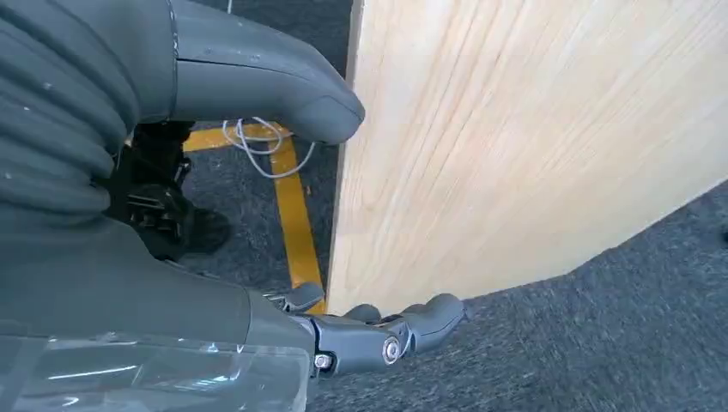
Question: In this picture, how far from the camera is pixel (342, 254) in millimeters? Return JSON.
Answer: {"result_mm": 395}

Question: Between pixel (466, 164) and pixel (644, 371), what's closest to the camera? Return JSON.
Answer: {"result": "pixel (466, 164)"}

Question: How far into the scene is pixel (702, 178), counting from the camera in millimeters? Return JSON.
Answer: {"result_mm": 487}

